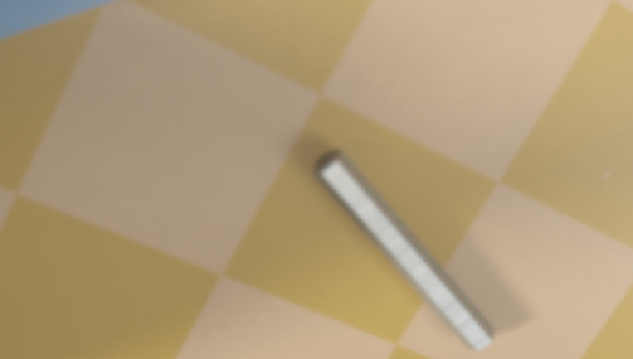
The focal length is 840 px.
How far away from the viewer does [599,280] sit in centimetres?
13.2

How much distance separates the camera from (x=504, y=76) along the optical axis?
11.7 cm

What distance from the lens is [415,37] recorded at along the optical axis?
11.3 cm

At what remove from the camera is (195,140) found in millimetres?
114

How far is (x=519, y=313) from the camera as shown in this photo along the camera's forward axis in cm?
13.2

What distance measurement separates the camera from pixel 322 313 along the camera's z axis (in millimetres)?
127

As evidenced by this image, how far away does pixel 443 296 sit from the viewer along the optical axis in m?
0.124

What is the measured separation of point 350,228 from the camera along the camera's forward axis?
0.122 metres

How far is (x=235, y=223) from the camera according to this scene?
0.392 feet
